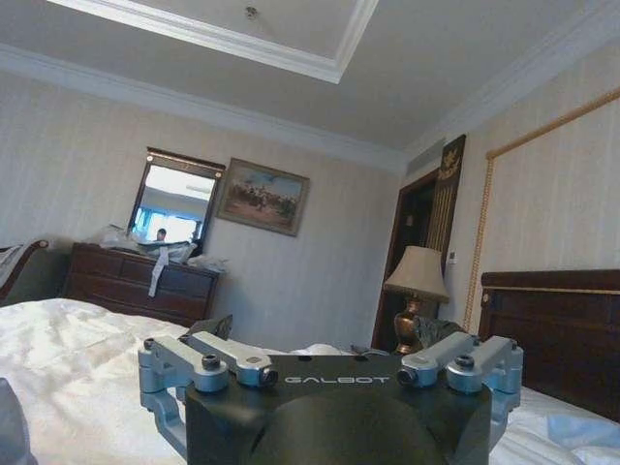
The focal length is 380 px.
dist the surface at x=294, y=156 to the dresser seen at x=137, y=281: 1.90 m.
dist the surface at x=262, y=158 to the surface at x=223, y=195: 0.54 m.
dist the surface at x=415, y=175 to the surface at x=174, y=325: 2.80 m.
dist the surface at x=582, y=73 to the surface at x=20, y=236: 4.29 m.
